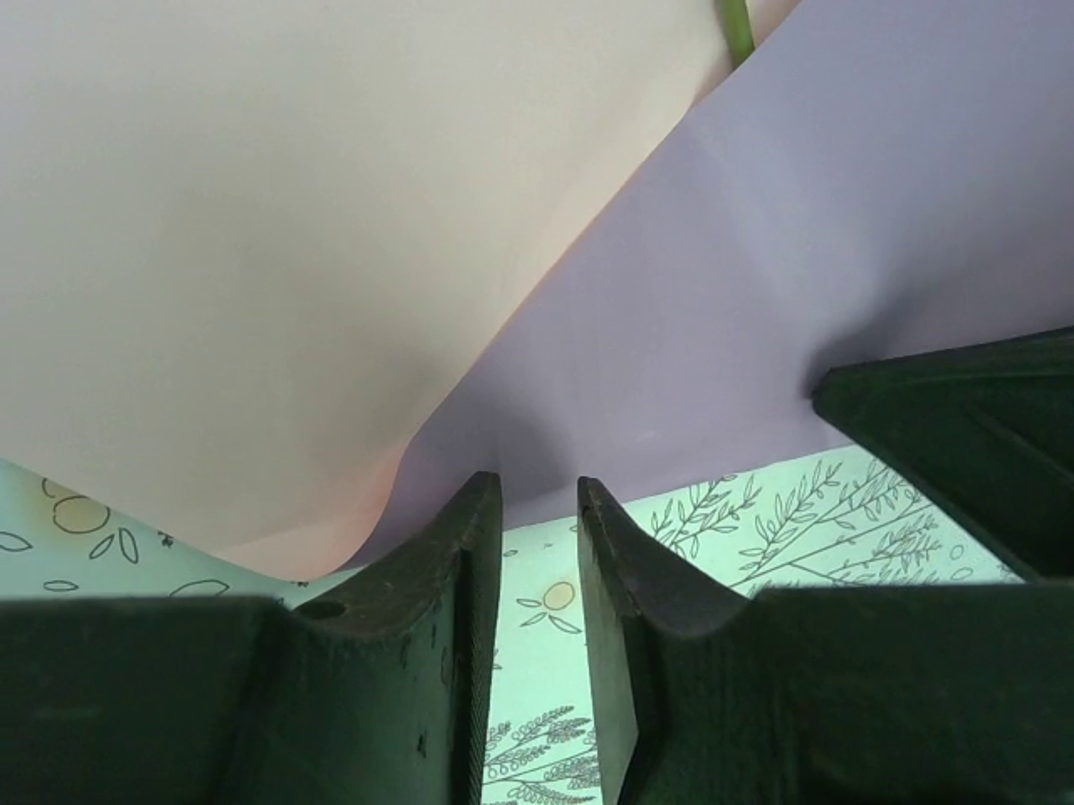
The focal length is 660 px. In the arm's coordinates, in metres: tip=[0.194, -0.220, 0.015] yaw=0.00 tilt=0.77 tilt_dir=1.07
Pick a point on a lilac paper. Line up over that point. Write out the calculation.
Lilac paper: at (863, 200)
Going straight down, the gripper lands at: (525, 478)
Offset right in the picture ≈ 0.096 m
Offset up in the picture ≈ 0.066 m
Picture right, in the arm's axes = (cos(yaw), sin(yaw)) = (cos(0.00), sin(0.00)) = (1.000, 0.000)
Picture up, in the arm's axes = (-sin(yaw), cos(yaw)) = (0.000, 1.000)
Move = offset right × picture right + offset up × picture up = 0.096 × (1.000, 0.000) + 0.066 × (0.000, 1.000) = (0.096, 0.066) m
Goal = tip + move = (0.194, -0.220) + (0.096, 0.066) = (0.290, -0.154) m
Distance to move = √(0.096² + 0.066²) = 0.116 m
Already lined up (within 0.02 m)? 0.116 ≥ 0.02, so no
